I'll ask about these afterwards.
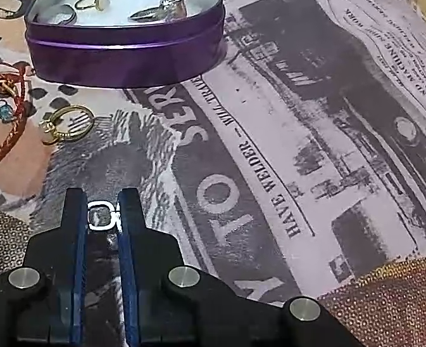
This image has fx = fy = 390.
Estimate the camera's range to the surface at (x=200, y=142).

The surface at (x=200, y=142) sits about 16.3 cm away.

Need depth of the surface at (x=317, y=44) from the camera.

It's roughly 21.3 cm from the lens.

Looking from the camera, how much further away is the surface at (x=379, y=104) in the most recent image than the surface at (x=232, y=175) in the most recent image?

The surface at (x=379, y=104) in the most recent image sits 3.4 cm further back.

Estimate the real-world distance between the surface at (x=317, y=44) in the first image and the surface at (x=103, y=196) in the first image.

Just about 14.7 cm.

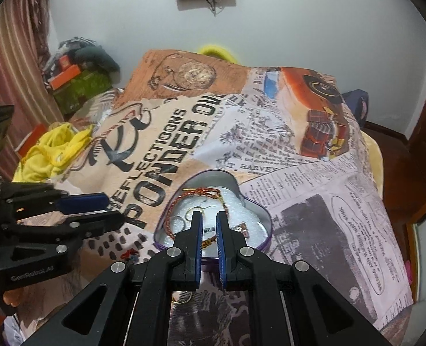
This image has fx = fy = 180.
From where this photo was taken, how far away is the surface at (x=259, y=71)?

It's about 60.5 cm away.

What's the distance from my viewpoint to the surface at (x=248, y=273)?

That's 6.9 cm.

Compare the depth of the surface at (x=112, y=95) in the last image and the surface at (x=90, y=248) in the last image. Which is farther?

It's the surface at (x=112, y=95) in the last image.

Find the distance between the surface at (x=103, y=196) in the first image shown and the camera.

Estimated at 14.9 cm.

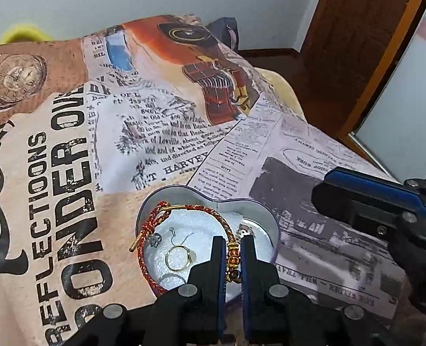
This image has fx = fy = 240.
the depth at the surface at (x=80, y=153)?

Estimated at 21.6 cm.

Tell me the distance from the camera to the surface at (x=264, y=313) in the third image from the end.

Around 8.1 cm.

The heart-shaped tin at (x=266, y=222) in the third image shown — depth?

Looks like 16.9 cm.

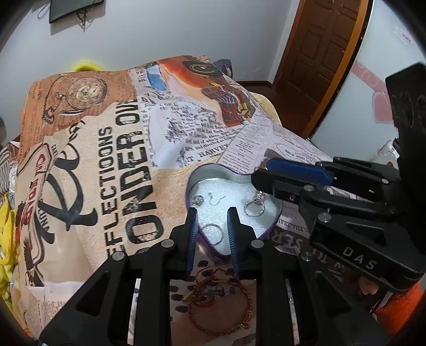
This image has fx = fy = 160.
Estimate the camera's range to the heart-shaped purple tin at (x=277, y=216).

Around 14.7 cm.

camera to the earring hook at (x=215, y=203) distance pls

I'd estimate 16.5 cm.

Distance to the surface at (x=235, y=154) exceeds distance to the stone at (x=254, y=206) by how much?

7.2 cm more distance.

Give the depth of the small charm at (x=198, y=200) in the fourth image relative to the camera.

Around 16.3 cm.

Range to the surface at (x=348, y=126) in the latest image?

It's about 81.1 cm away.

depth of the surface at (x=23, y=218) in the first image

It's roughly 14.1 cm from the lens.

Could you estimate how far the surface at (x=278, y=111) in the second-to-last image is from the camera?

The camera is 33.4 cm from the surface at (x=278, y=111) in the second-to-last image.

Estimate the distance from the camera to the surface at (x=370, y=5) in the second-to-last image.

The camera is 114.4 cm from the surface at (x=370, y=5) in the second-to-last image.

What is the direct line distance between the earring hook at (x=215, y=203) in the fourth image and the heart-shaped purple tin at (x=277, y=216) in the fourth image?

Estimated: 6.4 cm.

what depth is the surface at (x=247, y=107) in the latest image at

Depth: 37.0 cm.

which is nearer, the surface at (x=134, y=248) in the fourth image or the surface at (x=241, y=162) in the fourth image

The surface at (x=134, y=248) in the fourth image is nearer the lens.

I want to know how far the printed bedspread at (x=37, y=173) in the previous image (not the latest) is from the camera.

About 19.6 cm.

